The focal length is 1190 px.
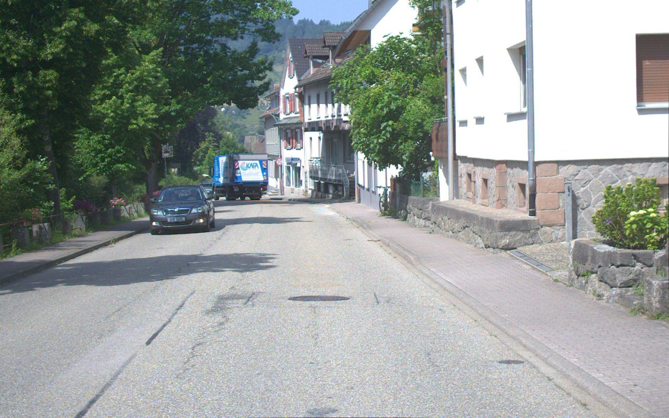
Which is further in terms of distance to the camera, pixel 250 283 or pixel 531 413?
pixel 250 283

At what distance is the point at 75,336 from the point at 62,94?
23.2 meters

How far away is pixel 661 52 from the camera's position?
2132cm

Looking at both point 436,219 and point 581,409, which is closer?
point 581,409

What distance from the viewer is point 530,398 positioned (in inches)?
338

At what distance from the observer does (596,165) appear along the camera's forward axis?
69.7ft

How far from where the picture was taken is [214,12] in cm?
6318

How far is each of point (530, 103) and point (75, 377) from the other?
15.8 metres

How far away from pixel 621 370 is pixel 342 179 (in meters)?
65.1

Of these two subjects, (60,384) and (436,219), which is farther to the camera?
(436,219)

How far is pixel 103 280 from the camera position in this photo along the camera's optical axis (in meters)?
19.6

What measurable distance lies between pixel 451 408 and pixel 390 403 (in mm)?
425

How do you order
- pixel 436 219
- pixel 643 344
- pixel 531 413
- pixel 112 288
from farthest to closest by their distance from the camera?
pixel 436 219, pixel 112 288, pixel 643 344, pixel 531 413

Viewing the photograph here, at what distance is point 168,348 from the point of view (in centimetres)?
1111

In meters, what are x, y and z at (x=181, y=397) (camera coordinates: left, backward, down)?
(1.08, -8.56, 1.37)

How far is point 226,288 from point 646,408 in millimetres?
9848

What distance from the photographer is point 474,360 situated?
34.4 feet

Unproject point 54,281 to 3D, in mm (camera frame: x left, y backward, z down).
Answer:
(4602, -19812, 1268)

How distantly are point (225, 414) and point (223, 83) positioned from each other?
5867 cm

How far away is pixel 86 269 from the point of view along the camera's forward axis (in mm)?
22746

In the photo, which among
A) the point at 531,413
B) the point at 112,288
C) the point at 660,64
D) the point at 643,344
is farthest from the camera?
the point at 660,64

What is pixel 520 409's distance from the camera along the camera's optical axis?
819cm

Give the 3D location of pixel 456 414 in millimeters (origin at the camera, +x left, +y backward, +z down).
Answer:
(-822, -7900, 1379)
